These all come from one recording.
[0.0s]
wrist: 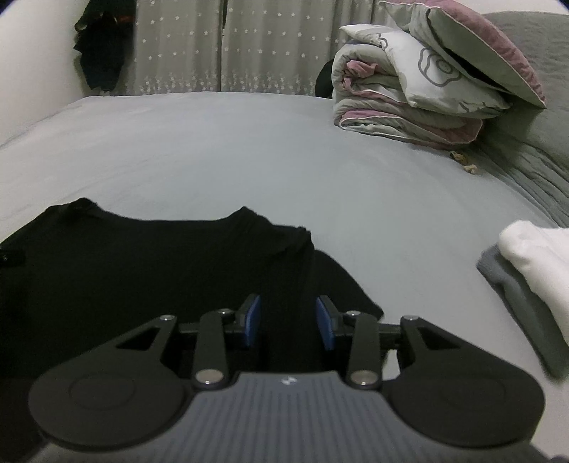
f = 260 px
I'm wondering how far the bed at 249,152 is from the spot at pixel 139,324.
37.3 cm
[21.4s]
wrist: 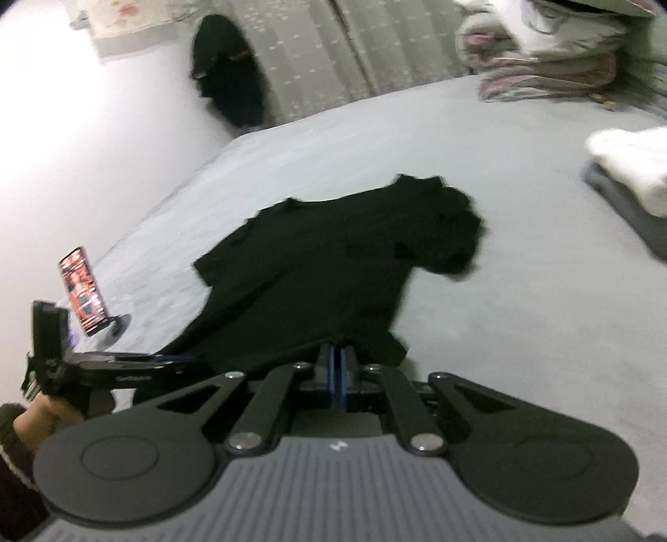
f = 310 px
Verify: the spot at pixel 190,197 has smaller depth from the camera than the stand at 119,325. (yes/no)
no
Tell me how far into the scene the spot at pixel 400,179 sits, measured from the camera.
46.4 cm
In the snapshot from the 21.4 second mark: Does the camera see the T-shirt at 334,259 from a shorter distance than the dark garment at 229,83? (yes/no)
yes
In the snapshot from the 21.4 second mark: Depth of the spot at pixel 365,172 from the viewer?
57.6 cm
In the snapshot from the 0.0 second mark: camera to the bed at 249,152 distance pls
46.6 cm
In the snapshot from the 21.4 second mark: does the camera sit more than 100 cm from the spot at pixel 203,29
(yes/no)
yes
